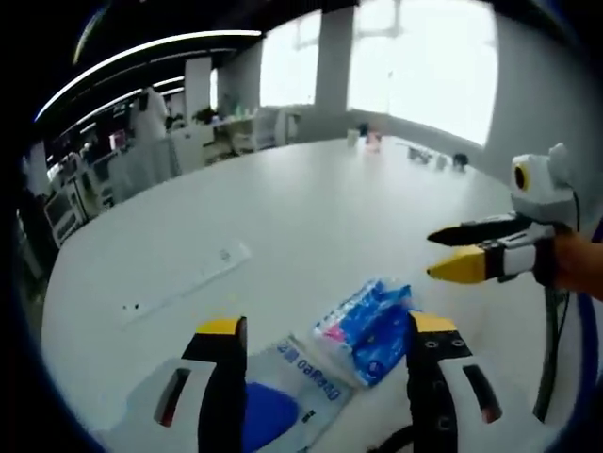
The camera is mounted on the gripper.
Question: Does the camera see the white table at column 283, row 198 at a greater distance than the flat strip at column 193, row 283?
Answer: Yes

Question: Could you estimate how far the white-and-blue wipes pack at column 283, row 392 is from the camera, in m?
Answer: ~0.159 m

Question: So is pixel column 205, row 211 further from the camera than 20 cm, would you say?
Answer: Yes

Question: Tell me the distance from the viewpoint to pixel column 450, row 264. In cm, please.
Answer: ~12.9 cm

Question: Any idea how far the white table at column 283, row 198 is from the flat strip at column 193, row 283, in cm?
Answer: ~30.3 cm

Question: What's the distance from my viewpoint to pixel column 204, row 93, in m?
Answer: ~3.499 m

